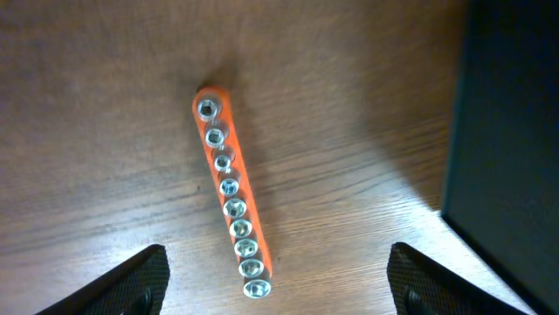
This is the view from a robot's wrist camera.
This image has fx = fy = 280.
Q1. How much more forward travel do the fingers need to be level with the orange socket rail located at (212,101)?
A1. 0.050 m.

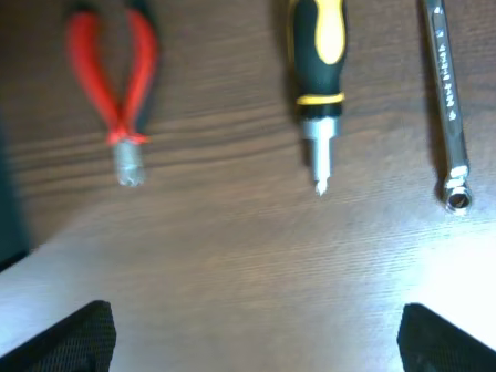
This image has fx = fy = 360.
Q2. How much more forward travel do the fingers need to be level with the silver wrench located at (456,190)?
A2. 0.124 m.

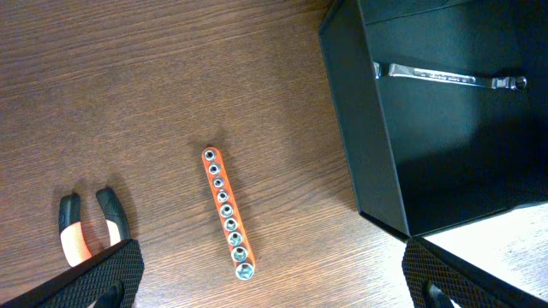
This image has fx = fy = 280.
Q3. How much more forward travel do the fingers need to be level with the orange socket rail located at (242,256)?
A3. 0.107 m.

